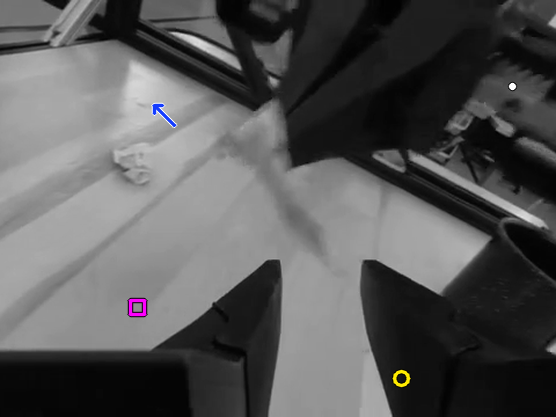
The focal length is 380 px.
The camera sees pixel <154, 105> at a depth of 412 mm.
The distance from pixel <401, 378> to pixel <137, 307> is 177 mm.
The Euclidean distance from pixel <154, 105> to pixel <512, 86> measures 361 mm.
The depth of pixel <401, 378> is 77 mm.
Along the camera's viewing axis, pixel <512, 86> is 133 mm out.
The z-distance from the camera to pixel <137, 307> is 217 mm.
